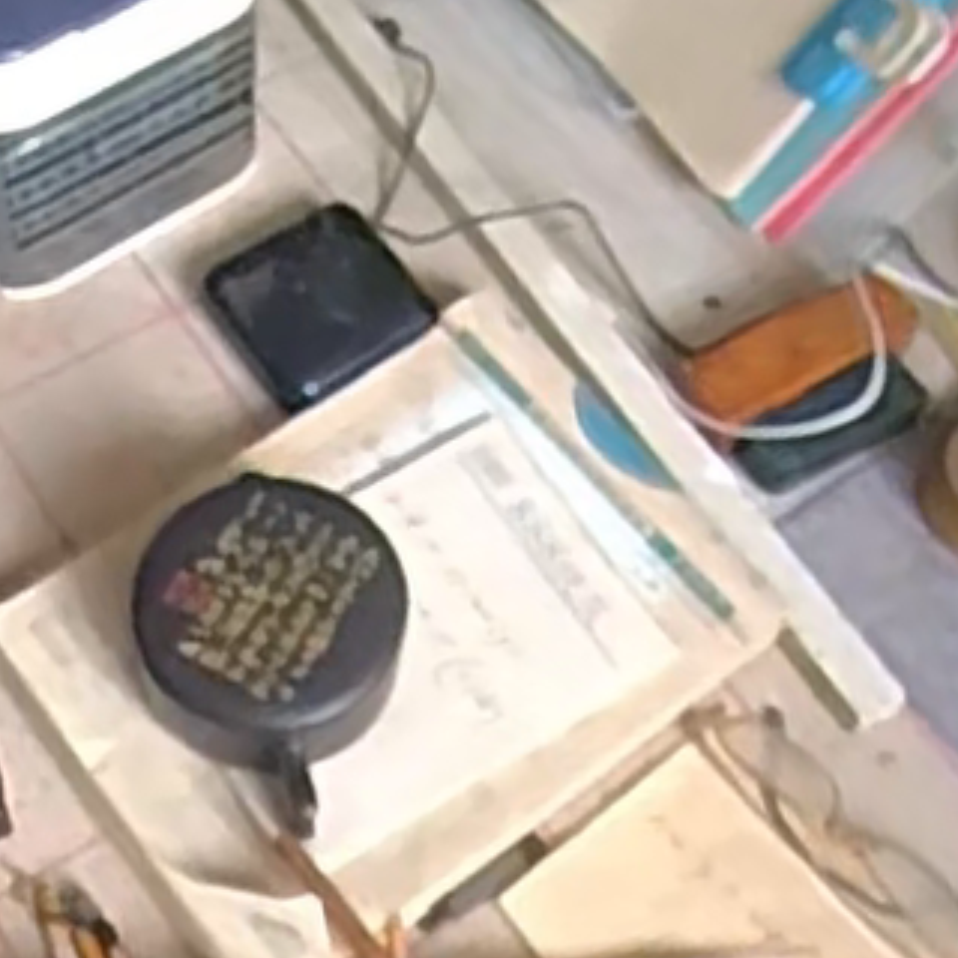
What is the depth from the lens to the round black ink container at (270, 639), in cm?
68.5
